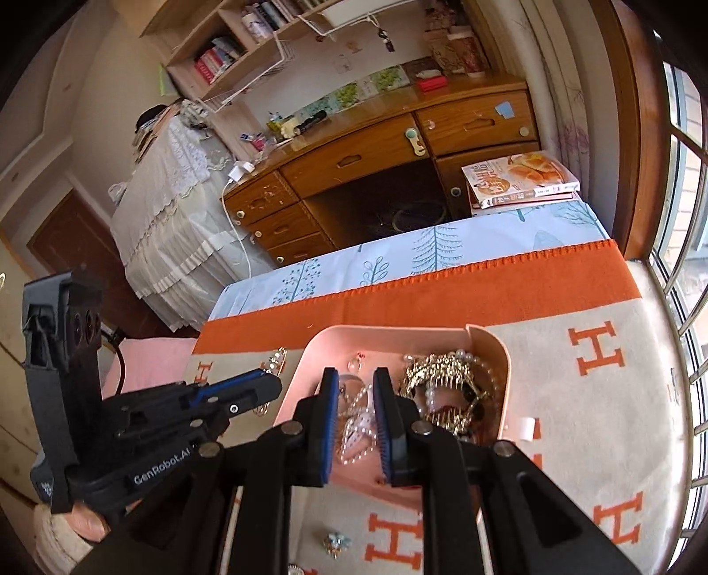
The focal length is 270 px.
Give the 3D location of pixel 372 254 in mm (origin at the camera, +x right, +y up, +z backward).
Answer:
(24, 68, -361)

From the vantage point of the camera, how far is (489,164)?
52.4cm

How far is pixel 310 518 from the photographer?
0.18 metres

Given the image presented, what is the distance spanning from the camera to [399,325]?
26.6cm

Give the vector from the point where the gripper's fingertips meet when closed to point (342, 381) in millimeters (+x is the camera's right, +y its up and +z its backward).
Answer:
(-13, -35, -113)

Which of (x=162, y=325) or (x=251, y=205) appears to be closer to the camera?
(x=251, y=205)

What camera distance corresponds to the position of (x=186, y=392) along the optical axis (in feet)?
0.51

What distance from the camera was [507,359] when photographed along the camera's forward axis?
0.486 ft

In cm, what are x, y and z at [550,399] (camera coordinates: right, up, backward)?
(14.6, -7.1, -15.5)

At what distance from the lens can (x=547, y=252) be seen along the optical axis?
22.3 cm

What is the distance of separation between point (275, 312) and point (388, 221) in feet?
2.93

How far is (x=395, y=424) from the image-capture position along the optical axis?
0.08 metres

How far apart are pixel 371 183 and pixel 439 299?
3.293 feet

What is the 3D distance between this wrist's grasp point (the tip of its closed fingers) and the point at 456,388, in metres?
0.10

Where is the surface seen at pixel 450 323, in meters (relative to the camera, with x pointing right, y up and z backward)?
(0.088, -0.018, -0.239)

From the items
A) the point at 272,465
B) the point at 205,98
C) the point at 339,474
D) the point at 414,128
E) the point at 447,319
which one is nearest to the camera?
the point at 272,465

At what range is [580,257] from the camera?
198mm

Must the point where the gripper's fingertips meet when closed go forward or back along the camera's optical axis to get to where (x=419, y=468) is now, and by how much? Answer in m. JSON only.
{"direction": "back", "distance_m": 0.063}

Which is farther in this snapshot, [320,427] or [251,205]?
[251,205]

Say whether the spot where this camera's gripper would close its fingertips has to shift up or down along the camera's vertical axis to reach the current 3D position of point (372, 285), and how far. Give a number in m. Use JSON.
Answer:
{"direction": "up", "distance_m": 0.058}

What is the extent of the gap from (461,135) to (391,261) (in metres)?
0.55

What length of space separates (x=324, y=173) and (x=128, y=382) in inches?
49.94

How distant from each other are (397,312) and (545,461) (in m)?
0.20

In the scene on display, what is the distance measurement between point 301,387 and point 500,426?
16.8cm

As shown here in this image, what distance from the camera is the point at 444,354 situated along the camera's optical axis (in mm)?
213

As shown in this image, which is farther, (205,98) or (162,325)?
(162,325)

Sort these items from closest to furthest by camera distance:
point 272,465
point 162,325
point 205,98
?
point 272,465
point 205,98
point 162,325
